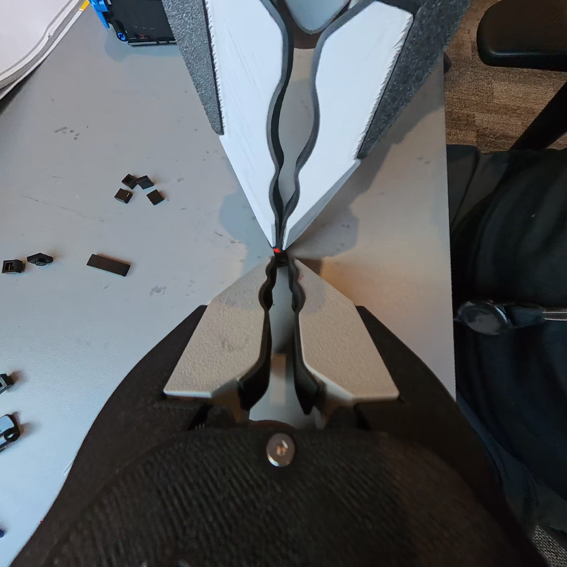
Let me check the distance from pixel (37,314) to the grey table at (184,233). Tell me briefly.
9.7 centimetres or so.
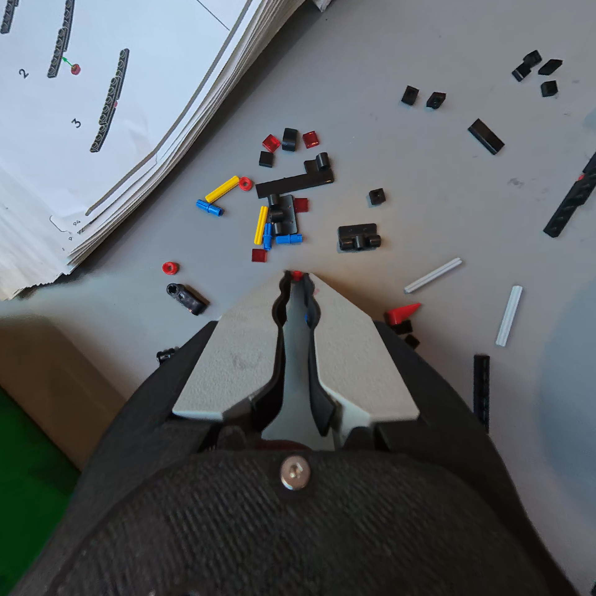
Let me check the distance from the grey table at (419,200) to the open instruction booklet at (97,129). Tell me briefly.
19.2 centimetres or so.
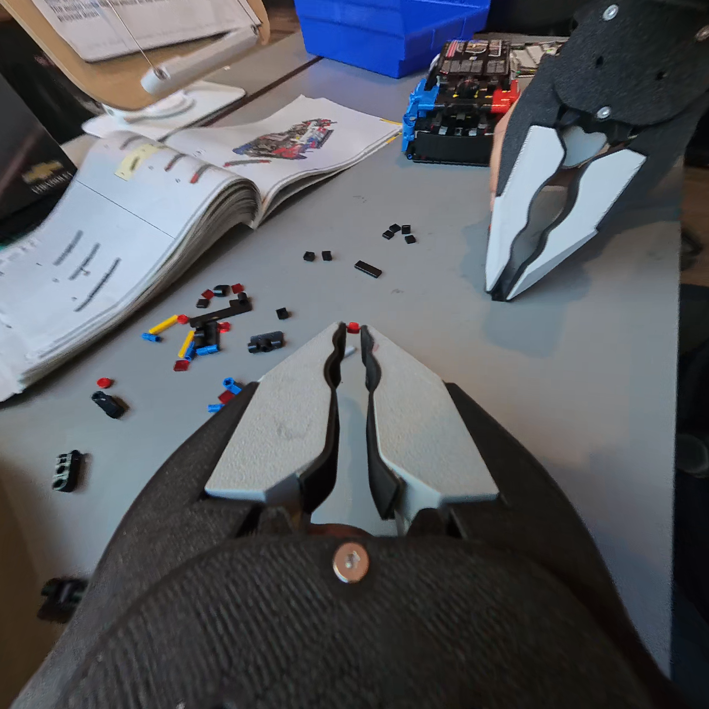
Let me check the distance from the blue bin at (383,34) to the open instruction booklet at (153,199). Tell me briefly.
46.2 centimetres or so.
